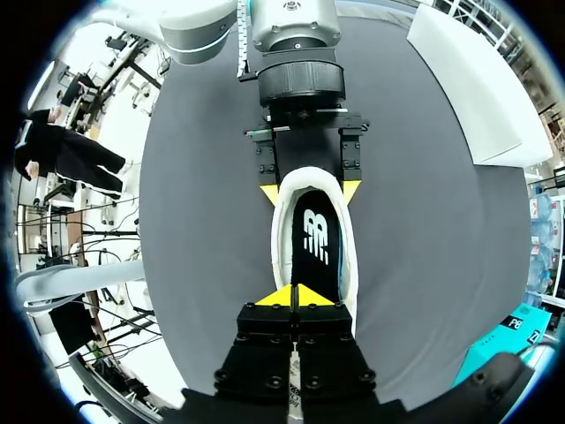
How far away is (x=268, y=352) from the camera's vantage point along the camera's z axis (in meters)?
0.057

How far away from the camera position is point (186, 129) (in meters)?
0.283

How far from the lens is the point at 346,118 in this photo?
162mm

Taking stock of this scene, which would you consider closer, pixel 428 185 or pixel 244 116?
pixel 428 185

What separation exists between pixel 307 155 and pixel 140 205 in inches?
13.77

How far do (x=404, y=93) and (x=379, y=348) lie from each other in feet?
1.453

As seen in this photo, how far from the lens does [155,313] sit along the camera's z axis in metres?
0.272

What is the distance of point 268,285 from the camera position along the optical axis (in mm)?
247

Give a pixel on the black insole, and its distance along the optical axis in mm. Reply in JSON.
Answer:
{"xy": [316, 235], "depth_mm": 202}

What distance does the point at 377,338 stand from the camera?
0.735 ft

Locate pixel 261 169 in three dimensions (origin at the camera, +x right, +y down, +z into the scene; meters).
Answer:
(-0.038, -0.054, 0.200)

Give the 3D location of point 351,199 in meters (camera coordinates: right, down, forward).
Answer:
(0.075, -0.025, 0.241)

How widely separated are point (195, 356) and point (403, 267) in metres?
0.417

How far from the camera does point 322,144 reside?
0.818 feet

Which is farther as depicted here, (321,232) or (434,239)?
(434,239)

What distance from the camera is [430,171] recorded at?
22.8 centimetres

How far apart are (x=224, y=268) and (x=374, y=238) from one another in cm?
22.0

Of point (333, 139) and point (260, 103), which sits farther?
point (333, 139)
